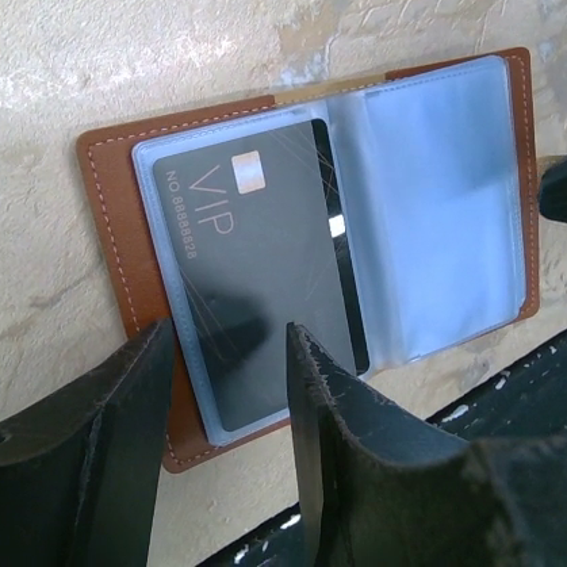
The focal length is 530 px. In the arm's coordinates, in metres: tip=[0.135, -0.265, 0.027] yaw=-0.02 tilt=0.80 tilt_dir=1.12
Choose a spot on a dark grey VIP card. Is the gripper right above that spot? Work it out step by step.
Dark grey VIP card: pixel (245, 202)
Where the gripper would land: (220, 328)
Offset right in the image ≈ 0.007 m
Offset up in the image ≈ 0.037 m
Image right, in the arm's axes = (cos(yaw), sin(yaw)) = (cos(-0.02), sin(-0.02)) = (1.000, -0.020)
Image up, in the arm's axes = (-sin(yaw), cos(yaw)) = (0.020, 1.000)
Move = offset right × image right + offset up × image up = 0.007 × (1.000, -0.020) + 0.037 × (0.020, 1.000) = (0.008, 0.037) m
New position = tip + move = (0.135, -0.265) + (0.008, 0.037) = (0.143, -0.228) m
Length of the move = √(0.008² + 0.037²) = 0.038 m
Lined up (within 0.02 m)? 0.038 ≥ 0.02, so no
